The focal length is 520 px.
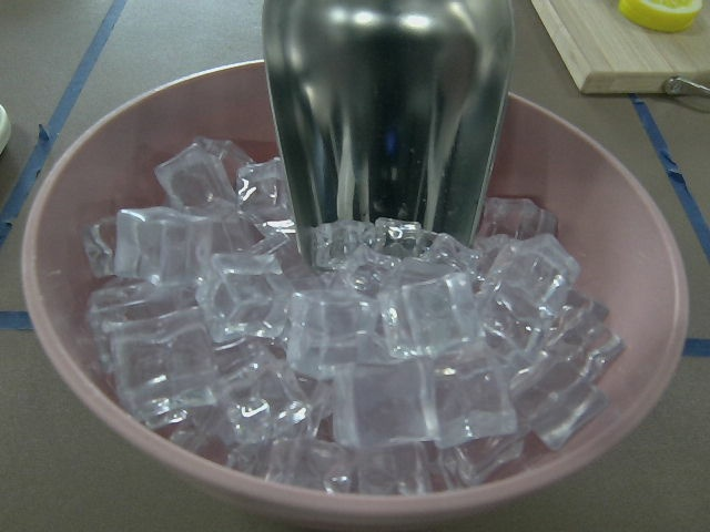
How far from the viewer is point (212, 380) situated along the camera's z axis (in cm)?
17.6

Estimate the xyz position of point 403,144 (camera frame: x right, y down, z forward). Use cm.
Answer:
(1.9, -4.9, 20.1)

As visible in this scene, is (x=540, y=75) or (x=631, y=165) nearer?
(x=631, y=165)

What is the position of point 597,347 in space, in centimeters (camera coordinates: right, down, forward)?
(8.5, 2.8, 18.2)

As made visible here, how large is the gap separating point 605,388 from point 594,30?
33.7 cm

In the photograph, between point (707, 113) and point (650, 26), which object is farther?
point (650, 26)

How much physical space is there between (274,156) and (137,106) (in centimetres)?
6.3

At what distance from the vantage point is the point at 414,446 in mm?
166

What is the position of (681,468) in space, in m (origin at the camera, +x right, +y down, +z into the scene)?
(0.142, 0.087, 0.224)

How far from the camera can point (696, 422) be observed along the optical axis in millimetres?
236

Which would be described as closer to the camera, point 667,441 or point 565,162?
point 565,162

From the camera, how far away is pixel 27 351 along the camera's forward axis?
0.776 ft

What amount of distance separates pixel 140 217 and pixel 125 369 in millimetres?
56

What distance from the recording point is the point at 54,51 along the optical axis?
371mm

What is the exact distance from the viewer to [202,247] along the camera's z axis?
0.642 feet

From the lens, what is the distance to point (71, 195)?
0.172 meters

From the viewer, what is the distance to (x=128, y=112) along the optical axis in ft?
0.625

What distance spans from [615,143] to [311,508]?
0.321m

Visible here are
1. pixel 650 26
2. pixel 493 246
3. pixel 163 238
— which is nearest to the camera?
pixel 163 238

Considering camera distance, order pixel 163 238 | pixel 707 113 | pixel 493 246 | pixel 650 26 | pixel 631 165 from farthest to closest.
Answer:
pixel 650 26 → pixel 707 113 → pixel 631 165 → pixel 493 246 → pixel 163 238

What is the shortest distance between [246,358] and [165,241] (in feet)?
0.175

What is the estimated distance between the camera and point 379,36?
18.2 centimetres

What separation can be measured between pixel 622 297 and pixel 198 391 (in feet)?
0.496
